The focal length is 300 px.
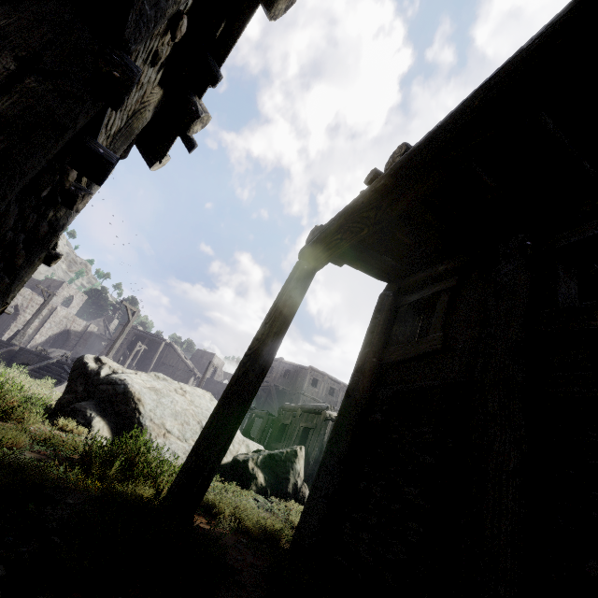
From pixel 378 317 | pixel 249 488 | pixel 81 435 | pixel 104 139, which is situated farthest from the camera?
pixel 249 488

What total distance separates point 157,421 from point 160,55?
26.5 ft

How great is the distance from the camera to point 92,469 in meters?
4.36

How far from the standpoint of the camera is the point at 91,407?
7.61 m

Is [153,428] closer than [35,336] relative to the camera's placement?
Yes

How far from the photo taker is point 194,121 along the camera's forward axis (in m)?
5.11

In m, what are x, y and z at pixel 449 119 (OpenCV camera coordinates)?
(1.47, -1.76, 2.92)

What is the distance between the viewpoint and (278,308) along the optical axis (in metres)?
5.00

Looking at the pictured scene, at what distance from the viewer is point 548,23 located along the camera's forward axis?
2238 millimetres

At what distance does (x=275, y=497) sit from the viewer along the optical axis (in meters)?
7.89

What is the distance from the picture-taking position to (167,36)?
3.63m

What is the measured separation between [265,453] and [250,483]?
0.84 meters

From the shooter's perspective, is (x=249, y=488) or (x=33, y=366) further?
(x=33, y=366)

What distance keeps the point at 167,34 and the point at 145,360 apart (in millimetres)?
46198

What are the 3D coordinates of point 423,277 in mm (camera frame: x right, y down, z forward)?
(2374, -400, 5691)

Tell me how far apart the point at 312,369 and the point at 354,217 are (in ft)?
93.1

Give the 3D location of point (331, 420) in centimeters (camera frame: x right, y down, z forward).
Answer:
(140, 525, 1298)

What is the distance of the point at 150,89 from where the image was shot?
451 centimetres

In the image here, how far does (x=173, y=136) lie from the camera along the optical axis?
610cm

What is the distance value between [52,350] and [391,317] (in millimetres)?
28367

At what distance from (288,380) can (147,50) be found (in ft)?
101

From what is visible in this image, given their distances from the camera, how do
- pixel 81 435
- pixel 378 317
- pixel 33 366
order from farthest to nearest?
pixel 33 366
pixel 81 435
pixel 378 317

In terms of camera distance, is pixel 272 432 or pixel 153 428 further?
pixel 272 432
